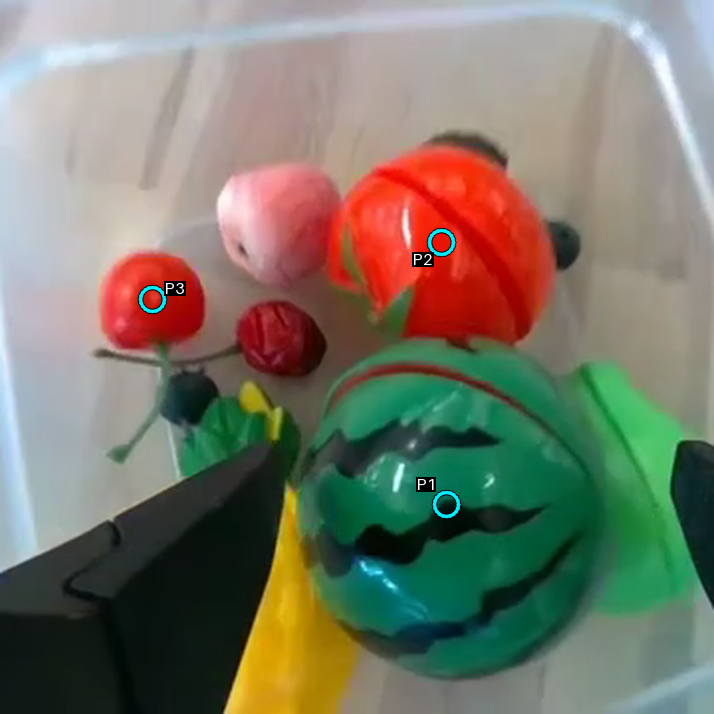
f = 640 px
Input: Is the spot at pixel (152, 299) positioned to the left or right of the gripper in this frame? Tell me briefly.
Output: Easy: left.
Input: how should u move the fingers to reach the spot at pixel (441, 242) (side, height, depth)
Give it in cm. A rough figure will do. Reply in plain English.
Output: 1 cm to the left, 3 cm up and 5 cm forward to reach the spot at pixel (441, 242).
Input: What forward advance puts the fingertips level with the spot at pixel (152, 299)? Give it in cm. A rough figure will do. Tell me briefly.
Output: 5 cm more.
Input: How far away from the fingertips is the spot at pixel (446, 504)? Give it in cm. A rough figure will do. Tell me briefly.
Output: My estimate: 1 cm.
